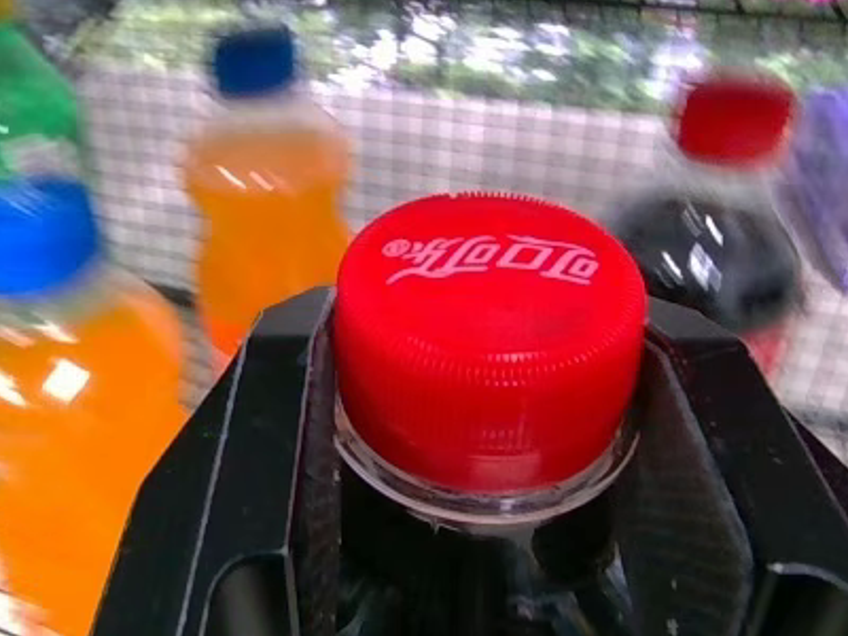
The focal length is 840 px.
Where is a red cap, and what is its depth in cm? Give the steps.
Position in the image: (492, 329)
Opposite edges: (336, 336), (641, 351)
Size in pixels = sqrt((641 - 336)^2 + (351 - 336)^2) = 305 px
Real size ≈ 2.7 cm
Depth = focal length * real size / size in pixels = 840 * 2.7 / 305 = 7.4 cm
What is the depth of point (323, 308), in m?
0.08
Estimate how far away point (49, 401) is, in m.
0.19
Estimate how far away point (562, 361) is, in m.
0.07
